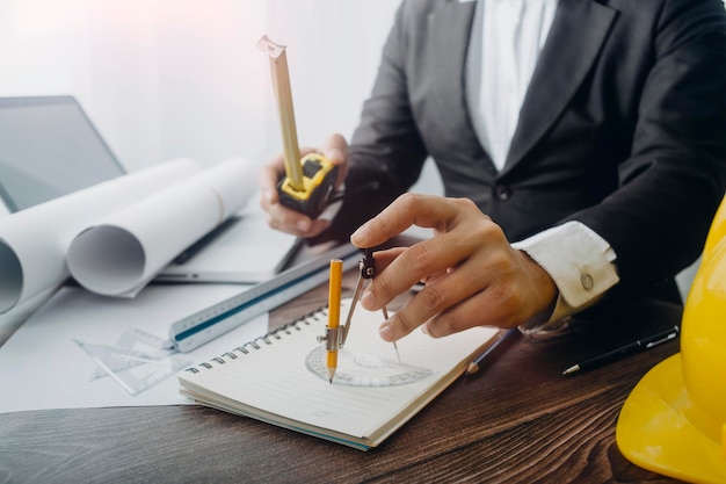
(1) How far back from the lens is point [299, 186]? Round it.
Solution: 89 centimeters
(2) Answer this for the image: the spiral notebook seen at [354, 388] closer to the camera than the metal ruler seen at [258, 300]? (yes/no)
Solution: yes
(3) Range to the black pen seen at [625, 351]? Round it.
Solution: 71 centimeters
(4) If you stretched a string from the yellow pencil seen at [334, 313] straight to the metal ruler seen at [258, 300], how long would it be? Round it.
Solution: 17 centimeters
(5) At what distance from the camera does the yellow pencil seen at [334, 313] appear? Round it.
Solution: 65 centimeters
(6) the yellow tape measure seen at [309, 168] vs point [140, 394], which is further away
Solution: the yellow tape measure seen at [309, 168]
